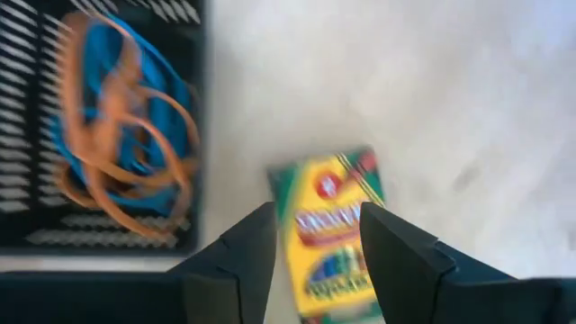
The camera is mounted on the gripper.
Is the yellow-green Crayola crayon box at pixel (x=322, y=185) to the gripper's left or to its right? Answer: From what I can see, right.
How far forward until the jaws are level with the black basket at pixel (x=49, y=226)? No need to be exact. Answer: Approximately 0.05 meters.
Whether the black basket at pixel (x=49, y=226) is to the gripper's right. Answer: No.
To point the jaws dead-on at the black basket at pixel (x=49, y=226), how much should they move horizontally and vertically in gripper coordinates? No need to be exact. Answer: The gripper should go 0.15 meters left and 0.03 meters down.
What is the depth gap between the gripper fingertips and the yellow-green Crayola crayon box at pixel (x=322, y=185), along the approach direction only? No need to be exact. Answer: 0.08 meters along the approach axis.
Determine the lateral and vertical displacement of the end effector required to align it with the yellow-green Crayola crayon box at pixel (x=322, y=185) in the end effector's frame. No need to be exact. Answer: Shift 0.01 meters right and 0.02 meters down.
